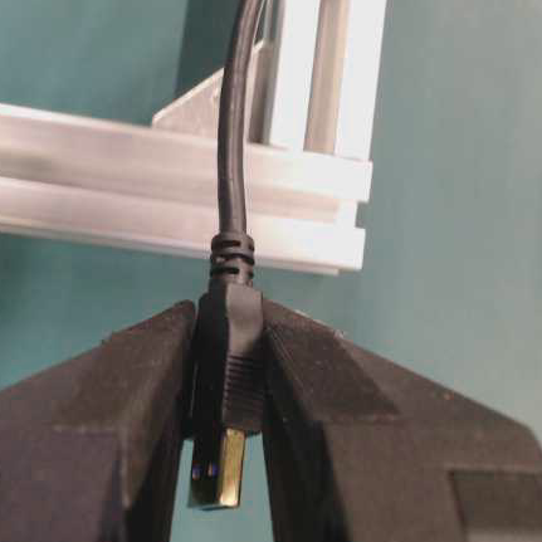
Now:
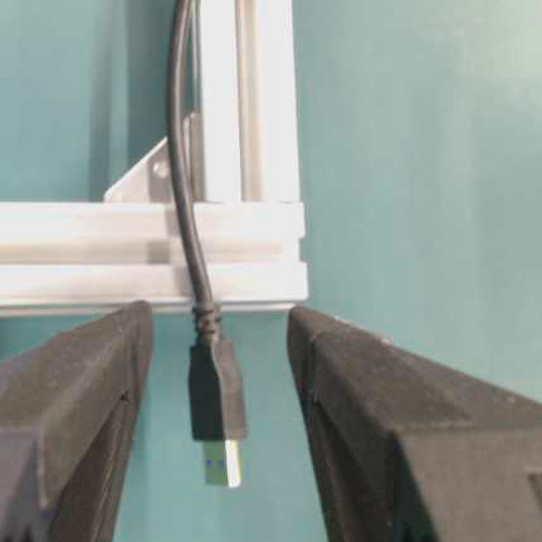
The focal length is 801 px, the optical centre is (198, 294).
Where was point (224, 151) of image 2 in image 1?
[293, 90]
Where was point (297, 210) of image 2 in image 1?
[362, 170]
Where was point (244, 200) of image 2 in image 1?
[306, 149]
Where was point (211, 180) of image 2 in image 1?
[276, 120]
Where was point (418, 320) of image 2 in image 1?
[460, 304]
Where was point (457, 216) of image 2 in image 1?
[519, 199]
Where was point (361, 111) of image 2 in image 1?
[438, 66]
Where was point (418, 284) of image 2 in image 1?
[466, 266]
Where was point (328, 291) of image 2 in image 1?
[372, 259]
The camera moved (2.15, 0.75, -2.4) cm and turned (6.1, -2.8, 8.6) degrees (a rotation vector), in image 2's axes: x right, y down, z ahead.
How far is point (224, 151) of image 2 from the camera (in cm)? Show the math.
Match in image 1: (293, 90)
Lens distortion: small
With the camera's turn undone = (293, 90) rotated by (-6.1, 2.8, -8.6) degrees = (305, 163)
Shift in x = 305 - 224 = 81 px
Pixels from centre = 305 - 198 = 107 px
Depth = (focal length × move right - pixels from centre × move ahead) / shift = (801 × 2.15 - 107 × (-2.4)) / 81 = (1722.15 - (-256.8)) / 81 = 1978.95 / 81 = 24.4 cm
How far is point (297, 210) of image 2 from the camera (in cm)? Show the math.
Match in image 1: (362, 170)
Lens distortion: small
With the camera's turn undone = (362, 170) rotated by (-6.1, 2.8, -8.6) degrees = (387, 229)
Shift in x = 387 - 297 = 90 px
Pixels from centre = 387 - 198 = 189 px
Depth = (focal length × move right - pixels from centre × move ahead) / shift = (801 × 2.15 - 189 × (-2.4)) / 90 = (1722.15 - (-453.6)) / 90 = 2175.75 / 90 = 24.2 cm
